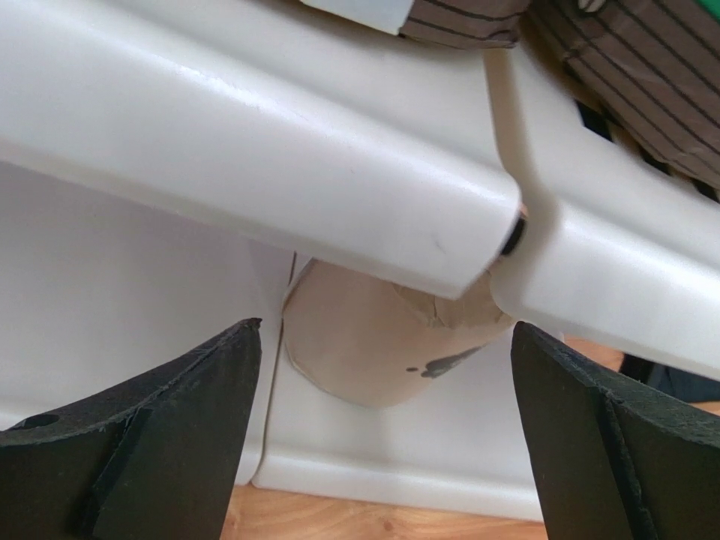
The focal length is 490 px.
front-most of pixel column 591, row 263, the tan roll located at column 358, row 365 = pixel column 591, row 263
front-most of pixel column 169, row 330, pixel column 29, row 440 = pixel column 29, row 440
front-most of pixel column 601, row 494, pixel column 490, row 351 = pixel column 601, row 494
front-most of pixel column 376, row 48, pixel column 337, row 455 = pixel column 376, row 48
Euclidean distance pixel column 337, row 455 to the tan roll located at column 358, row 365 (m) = 0.056
